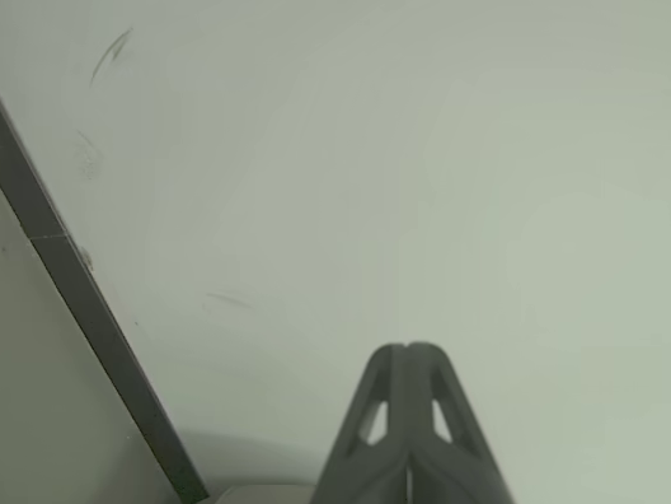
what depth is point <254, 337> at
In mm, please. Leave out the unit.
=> 691
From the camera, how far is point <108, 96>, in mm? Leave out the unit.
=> 577
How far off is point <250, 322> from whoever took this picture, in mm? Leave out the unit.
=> 680
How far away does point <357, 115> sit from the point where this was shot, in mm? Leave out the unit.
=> 537
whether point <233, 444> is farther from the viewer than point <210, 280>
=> yep
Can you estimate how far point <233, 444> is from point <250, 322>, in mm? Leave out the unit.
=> 201
